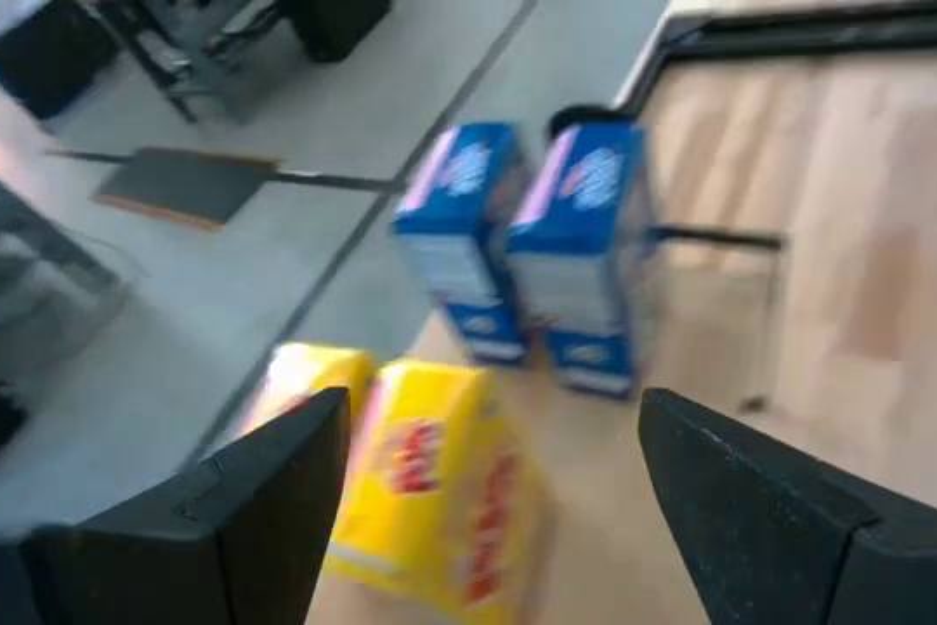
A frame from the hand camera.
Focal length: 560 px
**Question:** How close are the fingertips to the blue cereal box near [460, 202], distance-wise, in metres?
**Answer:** 0.157 m.

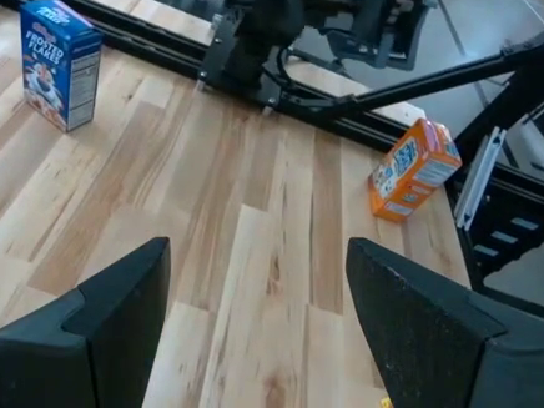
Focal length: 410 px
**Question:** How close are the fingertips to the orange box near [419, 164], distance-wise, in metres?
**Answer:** 0.427 m.

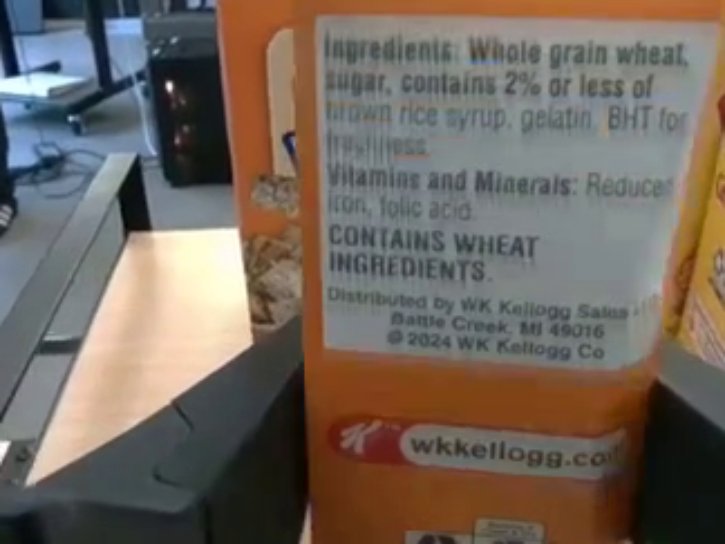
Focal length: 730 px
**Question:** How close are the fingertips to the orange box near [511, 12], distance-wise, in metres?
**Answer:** 0.059 m.

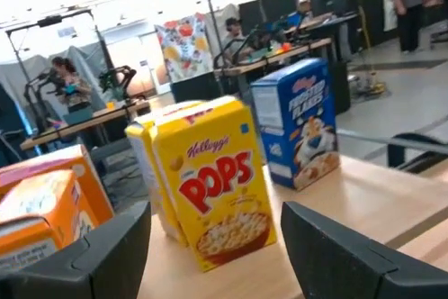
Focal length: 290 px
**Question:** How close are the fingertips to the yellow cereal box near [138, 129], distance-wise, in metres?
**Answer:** 0.155 m.

